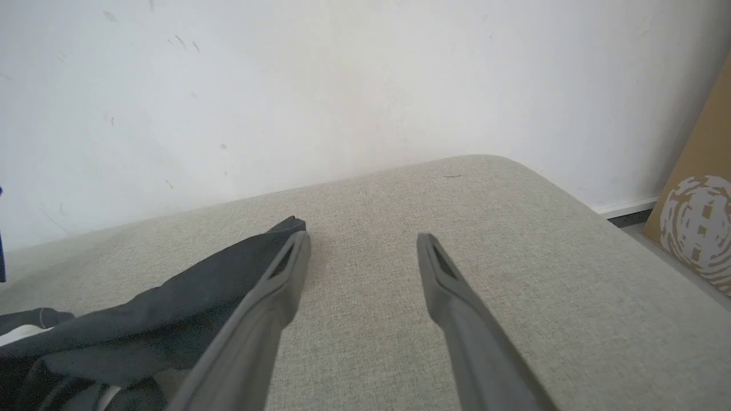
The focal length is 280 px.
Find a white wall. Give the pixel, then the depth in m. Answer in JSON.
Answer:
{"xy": [342, 85], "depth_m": 0.442}

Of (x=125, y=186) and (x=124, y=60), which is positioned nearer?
(x=124, y=60)

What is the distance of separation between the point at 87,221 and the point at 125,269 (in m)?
0.38

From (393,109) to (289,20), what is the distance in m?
0.20

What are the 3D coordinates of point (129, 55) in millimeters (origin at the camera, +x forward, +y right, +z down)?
(383, -328, -209)

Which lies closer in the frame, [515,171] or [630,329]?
[630,329]

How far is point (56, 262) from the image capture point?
1.068ft

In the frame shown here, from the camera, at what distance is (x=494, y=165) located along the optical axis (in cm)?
38.4

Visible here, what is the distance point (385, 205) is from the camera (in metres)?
0.32

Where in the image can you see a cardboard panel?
(697, 217)

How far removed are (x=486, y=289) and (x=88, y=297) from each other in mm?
350

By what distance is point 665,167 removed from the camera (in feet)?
1.94

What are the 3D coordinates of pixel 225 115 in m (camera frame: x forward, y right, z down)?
(0.450, -0.219, -0.143)

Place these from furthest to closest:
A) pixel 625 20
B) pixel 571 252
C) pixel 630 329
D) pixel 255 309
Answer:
pixel 625 20 → pixel 571 252 → pixel 630 329 → pixel 255 309

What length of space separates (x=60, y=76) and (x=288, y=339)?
51.5 centimetres

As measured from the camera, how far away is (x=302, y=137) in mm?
487

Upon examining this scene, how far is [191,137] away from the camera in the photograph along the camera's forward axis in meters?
0.46

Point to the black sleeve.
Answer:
(172, 309)

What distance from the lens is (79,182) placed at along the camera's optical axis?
48.5cm

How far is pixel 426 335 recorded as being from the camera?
180mm
